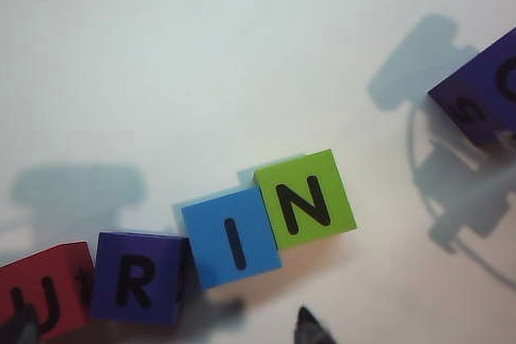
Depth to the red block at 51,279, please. about 27.2 cm
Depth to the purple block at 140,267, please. about 29.0 cm
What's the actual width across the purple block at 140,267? about 5.2 cm
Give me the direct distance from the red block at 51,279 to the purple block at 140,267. about 5.0 cm
